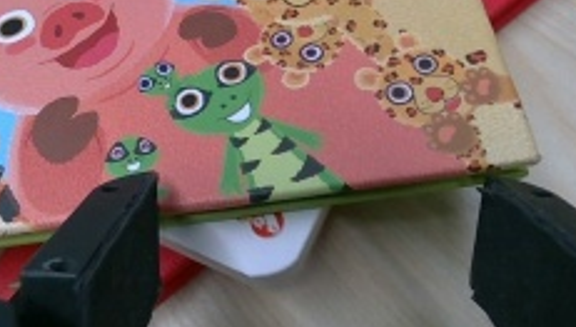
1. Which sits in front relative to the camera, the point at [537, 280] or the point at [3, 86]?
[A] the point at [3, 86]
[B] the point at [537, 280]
[B]
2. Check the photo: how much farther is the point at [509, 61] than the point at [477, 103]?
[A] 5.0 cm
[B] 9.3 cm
[A]
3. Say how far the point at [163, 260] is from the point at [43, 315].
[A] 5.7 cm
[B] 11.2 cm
[A]
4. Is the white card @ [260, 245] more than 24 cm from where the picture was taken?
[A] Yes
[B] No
[B]
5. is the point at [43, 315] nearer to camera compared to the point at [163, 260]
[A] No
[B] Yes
[B]
